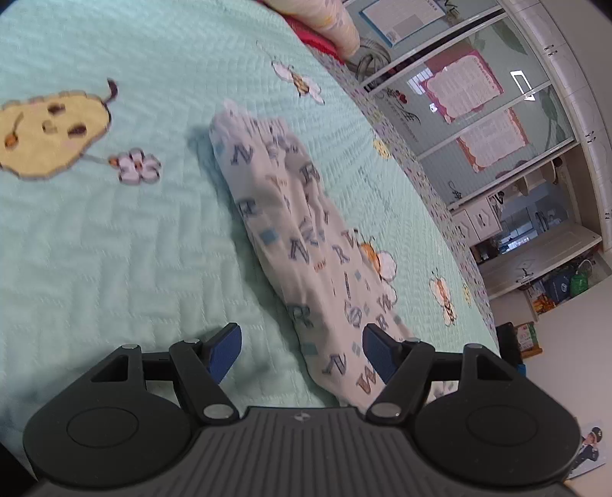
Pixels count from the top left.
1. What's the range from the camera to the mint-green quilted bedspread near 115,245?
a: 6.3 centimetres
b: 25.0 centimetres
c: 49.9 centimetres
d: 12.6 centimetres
d: 12.6 centimetres
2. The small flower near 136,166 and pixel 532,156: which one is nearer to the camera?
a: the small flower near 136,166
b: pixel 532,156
a: the small flower near 136,166
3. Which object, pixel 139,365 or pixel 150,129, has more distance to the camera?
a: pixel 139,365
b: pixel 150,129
b: pixel 150,129
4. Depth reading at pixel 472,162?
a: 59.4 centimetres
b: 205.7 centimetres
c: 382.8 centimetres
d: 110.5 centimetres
b: 205.7 centimetres
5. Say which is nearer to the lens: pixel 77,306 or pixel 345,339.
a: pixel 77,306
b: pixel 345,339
a: pixel 77,306
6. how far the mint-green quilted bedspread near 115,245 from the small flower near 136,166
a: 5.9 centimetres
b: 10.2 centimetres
a: 5.9 centimetres
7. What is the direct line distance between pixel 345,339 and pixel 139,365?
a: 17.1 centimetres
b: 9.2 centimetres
a: 17.1 centimetres
